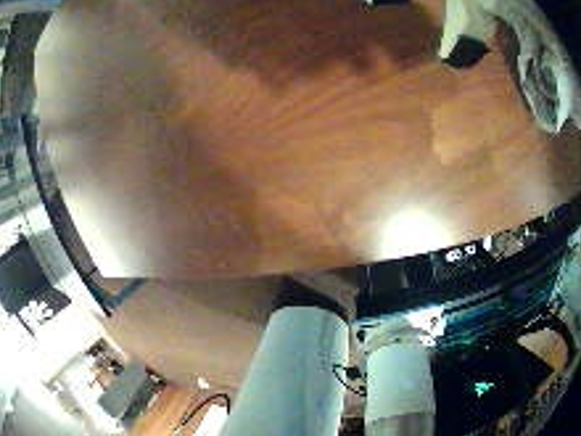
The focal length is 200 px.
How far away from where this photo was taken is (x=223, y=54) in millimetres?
113

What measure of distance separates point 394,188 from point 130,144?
0.246m

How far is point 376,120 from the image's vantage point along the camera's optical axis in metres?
0.119

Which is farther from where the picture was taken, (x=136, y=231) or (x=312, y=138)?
(x=136, y=231)

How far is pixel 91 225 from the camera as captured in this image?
9.19 inches

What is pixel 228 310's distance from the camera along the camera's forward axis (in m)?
1.407

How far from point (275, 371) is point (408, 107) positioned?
969 mm

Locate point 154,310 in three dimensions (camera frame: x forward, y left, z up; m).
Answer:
(1.772, 1.497, -1.071)

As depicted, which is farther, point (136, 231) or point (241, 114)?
point (136, 231)

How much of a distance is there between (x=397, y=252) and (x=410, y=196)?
1.81 inches

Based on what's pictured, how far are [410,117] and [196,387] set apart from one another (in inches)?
185.57

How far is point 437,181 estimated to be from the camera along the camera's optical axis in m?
0.125

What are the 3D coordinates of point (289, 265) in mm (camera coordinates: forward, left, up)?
(177, 0, -43)

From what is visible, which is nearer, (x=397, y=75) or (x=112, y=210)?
(x=397, y=75)

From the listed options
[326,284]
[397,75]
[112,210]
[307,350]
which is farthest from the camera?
[326,284]

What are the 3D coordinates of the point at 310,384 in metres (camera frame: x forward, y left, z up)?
(0.682, -0.110, -0.697)

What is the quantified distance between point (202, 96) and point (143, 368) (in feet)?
18.759

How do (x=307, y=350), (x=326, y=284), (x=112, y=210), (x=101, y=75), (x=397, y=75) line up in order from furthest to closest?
(x=326, y=284) > (x=307, y=350) > (x=112, y=210) > (x=101, y=75) > (x=397, y=75)

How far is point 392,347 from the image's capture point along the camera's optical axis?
23.5 centimetres

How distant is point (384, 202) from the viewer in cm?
13.9

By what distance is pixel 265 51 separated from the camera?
0.110m

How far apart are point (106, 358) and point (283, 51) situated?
8.674 meters

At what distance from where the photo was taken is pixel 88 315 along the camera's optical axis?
315.9 centimetres
